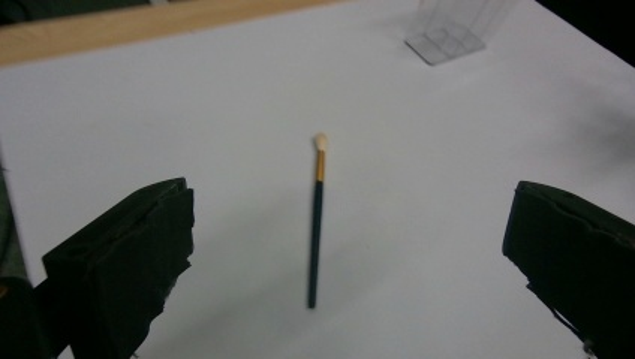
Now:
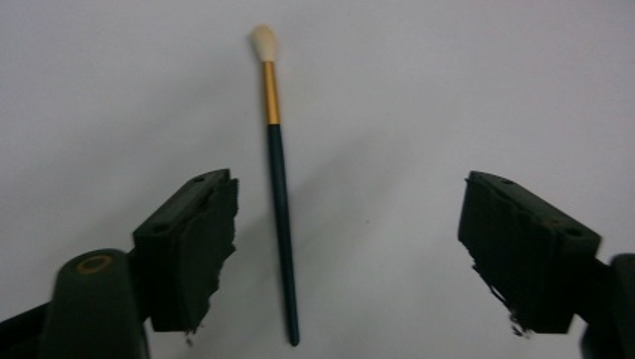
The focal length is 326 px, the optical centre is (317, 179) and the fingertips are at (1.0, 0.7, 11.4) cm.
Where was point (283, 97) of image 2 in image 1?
[327, 170]
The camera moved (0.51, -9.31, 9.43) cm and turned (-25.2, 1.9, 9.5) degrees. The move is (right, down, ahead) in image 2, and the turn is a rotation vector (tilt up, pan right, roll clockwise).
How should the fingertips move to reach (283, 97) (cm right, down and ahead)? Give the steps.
Same point in image 1: (327, 170)
Lens distortion: small
Without the rotation = (327, 170) rotated by (25.2, -1.9, -9.5) degrees = (302, 14)
Parallax in y = 14 - 97 = -83 px
Pixels from centre = 14 - 179 = -165 px
Depth = (focal length * move down - pixels from centre * move ahead) / parallax = (326 * (-9.31) - (-165) * 9.43) / (-83) = (-3035.06 - (-1555.95)) / (-83) = -1479.11 / (-83) = 17.8 cm
Right of the camera = (x - centre x) * depth / focal length = (283 - 317) * 17.8 / 326 = -1.9 cm
Down from the camera = (y - centre y) * depth / focal length = (97 - 179) * 17.8 / 326 = -4.5 cm
From the fingertips = (right, down, depth) - fingertips = (-1.9, -4.5, 17.8) - (1.0, 0.7, 11.4) = (-2.9, -5.2, 6.4) cm
Is that point where the fingertips would close? no
